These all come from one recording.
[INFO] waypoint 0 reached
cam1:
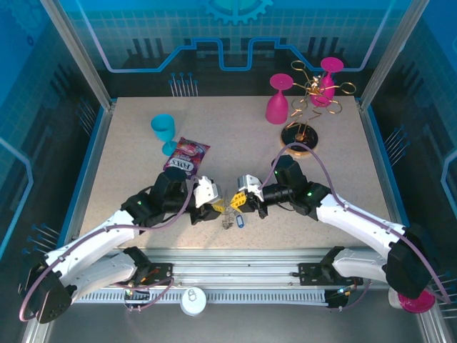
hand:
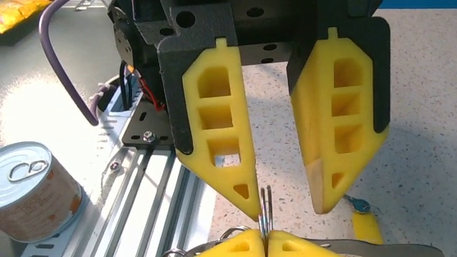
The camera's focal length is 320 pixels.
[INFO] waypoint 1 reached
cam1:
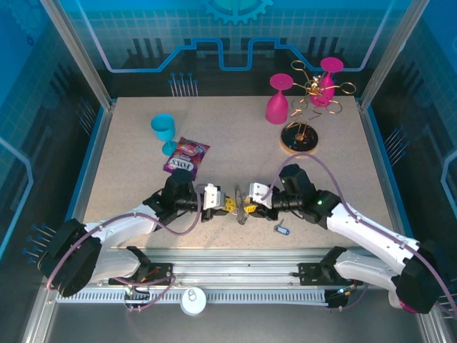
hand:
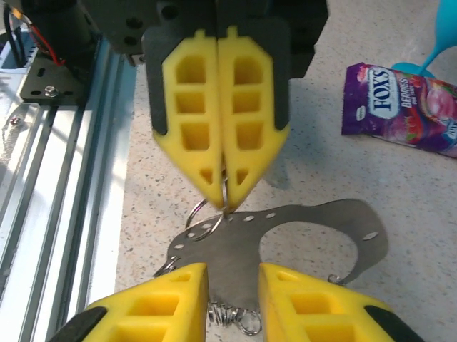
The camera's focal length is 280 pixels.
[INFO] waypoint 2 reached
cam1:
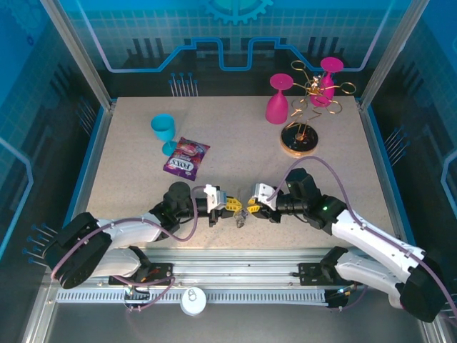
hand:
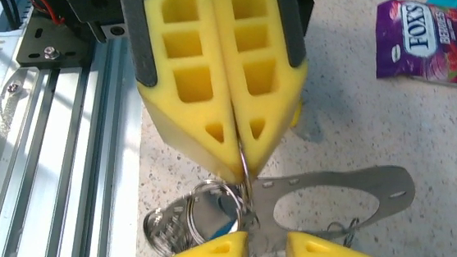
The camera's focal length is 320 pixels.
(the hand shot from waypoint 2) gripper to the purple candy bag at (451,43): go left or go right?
right
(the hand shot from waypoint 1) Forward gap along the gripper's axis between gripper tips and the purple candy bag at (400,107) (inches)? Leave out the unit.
10.7
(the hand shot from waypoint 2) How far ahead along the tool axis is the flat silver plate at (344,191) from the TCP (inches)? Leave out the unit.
6.3
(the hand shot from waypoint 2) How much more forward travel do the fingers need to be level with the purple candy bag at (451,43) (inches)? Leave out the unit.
11.5
